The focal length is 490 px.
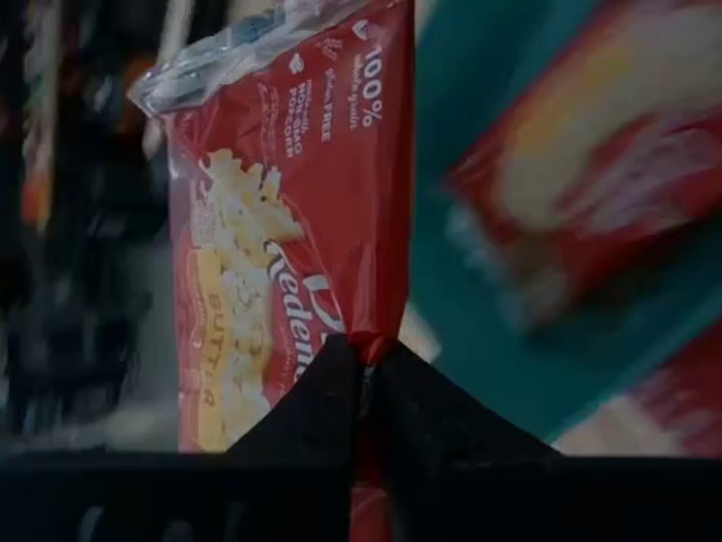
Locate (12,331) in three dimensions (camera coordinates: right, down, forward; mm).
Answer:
(-2576, 451, 3390)

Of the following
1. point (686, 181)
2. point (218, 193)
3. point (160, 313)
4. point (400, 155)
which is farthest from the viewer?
point (160, 313)

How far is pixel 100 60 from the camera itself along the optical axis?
2.445 meters

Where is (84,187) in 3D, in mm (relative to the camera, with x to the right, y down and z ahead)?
(-1675, -507, 2829)

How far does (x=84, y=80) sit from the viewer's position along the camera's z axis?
2517 mm

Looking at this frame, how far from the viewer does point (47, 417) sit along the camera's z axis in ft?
12.462

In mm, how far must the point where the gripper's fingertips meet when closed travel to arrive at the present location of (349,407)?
38

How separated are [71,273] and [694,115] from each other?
13.968 feet

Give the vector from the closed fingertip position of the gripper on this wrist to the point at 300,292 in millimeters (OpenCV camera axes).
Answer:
(-17, -15, 12)

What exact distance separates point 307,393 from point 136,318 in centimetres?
422.4

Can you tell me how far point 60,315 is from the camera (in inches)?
140.31

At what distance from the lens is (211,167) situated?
0.483 ft

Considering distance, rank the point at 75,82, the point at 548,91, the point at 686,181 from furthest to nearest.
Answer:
the point at 75,82 > the point at 548,91 > the point at 686,181

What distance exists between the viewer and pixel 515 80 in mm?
274

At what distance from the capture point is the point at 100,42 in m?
2.643

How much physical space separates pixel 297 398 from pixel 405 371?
0.022m

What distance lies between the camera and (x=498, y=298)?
259 mm

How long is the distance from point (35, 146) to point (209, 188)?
10.790 feet

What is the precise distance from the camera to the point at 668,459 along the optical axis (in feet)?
0.124

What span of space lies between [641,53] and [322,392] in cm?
19.4

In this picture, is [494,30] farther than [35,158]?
No

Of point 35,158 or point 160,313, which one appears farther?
point 160,313

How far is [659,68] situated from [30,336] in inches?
167.28

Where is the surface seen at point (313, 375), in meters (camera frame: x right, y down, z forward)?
(-0.008, 0.018, 0.082)

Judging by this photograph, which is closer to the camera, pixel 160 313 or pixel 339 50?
pixel 339 50

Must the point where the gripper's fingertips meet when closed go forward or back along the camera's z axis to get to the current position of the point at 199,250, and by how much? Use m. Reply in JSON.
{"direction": "forward", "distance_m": 0.044}

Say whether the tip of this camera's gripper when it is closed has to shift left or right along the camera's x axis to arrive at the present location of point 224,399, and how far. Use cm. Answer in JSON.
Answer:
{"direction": "left", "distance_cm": 4.3}
